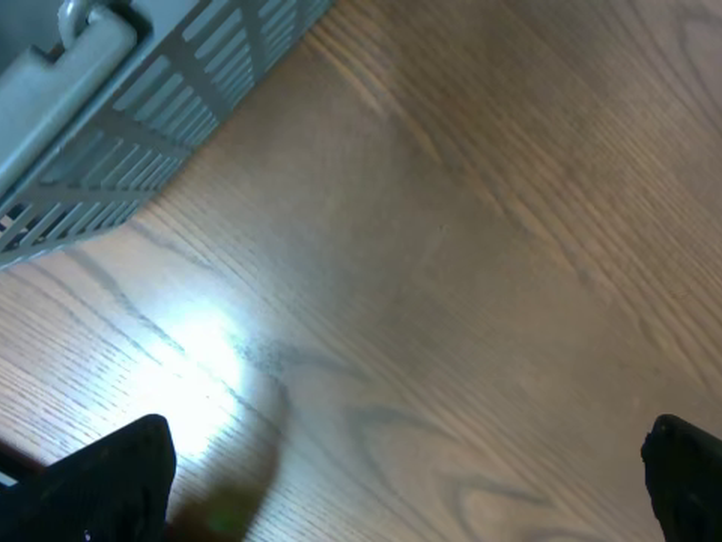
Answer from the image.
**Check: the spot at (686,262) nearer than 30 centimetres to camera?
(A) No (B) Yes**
(A)

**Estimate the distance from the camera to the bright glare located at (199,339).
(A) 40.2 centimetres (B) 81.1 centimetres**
(A)

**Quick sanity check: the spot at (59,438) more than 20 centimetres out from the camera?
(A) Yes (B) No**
(A)

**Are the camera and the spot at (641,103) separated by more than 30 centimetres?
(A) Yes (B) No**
(A)

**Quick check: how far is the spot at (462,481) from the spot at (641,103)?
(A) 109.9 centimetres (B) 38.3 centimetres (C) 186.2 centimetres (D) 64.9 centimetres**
(B)

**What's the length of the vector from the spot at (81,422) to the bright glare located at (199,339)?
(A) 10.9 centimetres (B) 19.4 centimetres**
(A)

